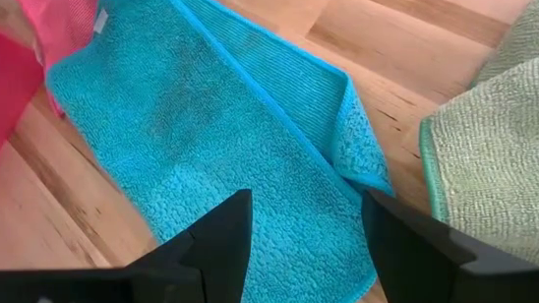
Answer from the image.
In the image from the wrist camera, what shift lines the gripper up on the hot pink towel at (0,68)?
Lining the jaws up with the hot pink towel at (0,68) requires a translation of 26.3cm left and 2.3cm up.

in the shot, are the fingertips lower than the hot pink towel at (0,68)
Yes.

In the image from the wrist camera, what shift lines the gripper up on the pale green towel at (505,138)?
Lining the jaws up with the pale green towel at (505,138) requires a translation of 8.8cm right and 1.1cm up.

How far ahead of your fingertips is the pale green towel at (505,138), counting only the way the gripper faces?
Along the gripper's pointing direction, the pale green towel at (505,138) lies ahead of the fingertips by 3.5cm.

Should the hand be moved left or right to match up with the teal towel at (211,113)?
In the photo, the teal towel at (211,113) is found to the left of the gripper.

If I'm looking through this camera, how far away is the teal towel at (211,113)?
From the lens, the teal towel at (211,113) is about 23.7cm away.

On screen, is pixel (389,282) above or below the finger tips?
Pixel (389,282) appears below the finger tips in the picture.

